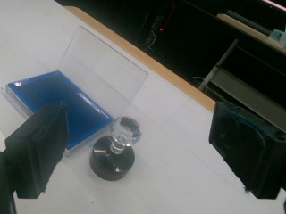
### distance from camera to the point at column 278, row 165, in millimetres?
70 millimetres

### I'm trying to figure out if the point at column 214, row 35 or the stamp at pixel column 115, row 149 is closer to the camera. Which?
the stamp at pixel column 115, row 149

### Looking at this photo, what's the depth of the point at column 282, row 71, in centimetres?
146.6 centimetres

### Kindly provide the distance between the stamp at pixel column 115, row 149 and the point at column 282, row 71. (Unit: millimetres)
1636 millimetres

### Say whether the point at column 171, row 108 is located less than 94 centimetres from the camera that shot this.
yes

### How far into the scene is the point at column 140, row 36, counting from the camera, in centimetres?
190.6 centimetres

